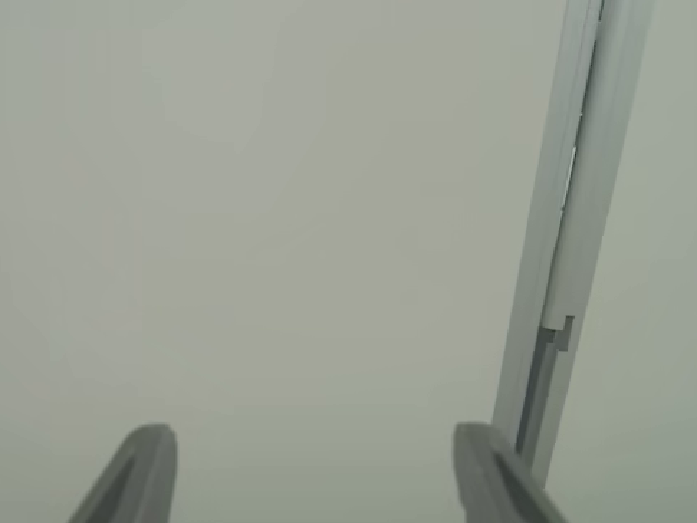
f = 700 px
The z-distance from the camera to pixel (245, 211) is 60 cm.
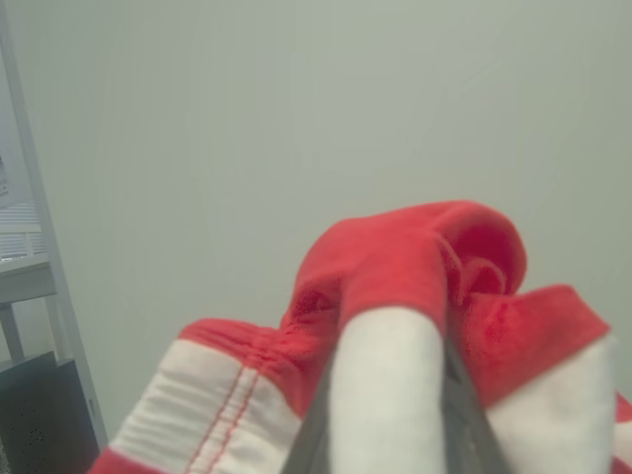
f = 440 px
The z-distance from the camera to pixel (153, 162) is 73 cm.
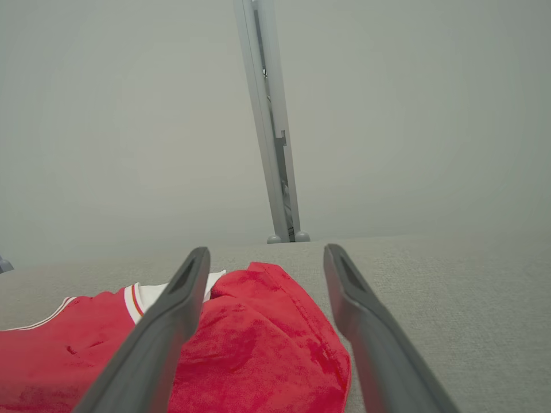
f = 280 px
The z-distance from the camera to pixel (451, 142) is 61 cm.
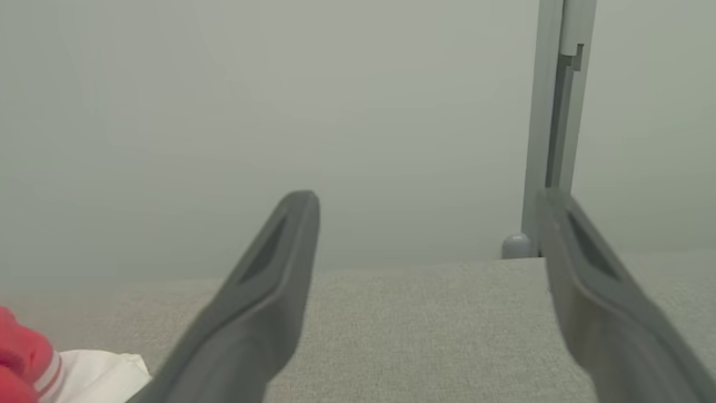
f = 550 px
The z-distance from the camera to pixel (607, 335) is 7 cm.
